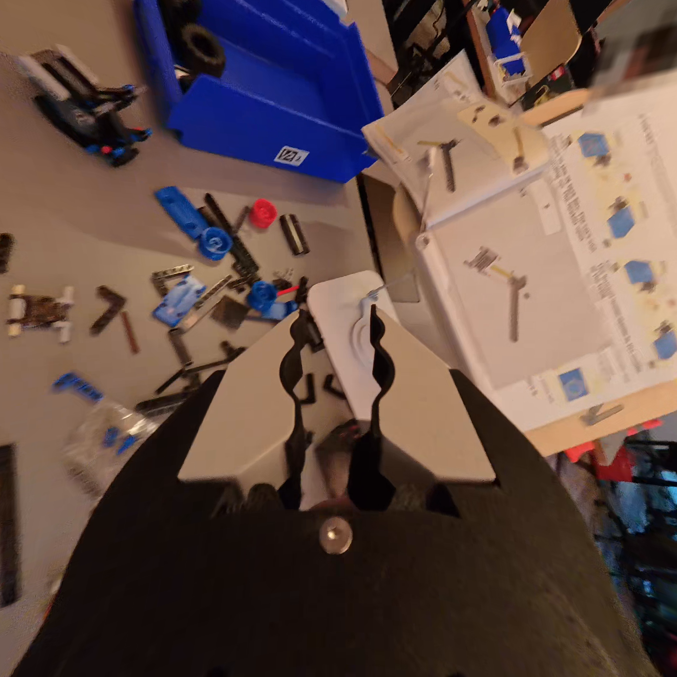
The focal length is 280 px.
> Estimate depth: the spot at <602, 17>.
Roughly 377 centimeters
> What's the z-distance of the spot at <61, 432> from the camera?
Roughly 22 centimeters
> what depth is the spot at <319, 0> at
Roughly 39 centimeters
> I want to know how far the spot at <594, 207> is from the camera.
Roughly 28 centimeters
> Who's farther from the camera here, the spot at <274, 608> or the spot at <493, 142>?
The spot at <493, 142>
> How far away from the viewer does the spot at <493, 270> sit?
Roughly 28 centimeters
